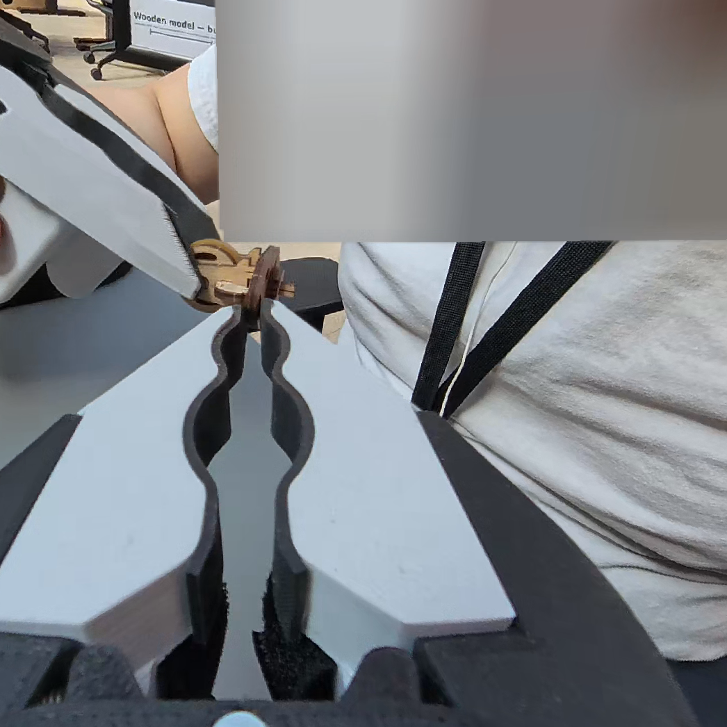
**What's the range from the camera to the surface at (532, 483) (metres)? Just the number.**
0.341

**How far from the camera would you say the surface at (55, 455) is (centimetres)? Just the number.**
8.0

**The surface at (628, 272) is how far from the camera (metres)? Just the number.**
0.271

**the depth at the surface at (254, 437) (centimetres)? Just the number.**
26.3

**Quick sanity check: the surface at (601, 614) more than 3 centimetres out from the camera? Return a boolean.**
True

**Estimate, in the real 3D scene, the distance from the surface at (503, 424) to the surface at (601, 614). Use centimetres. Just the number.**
27.6

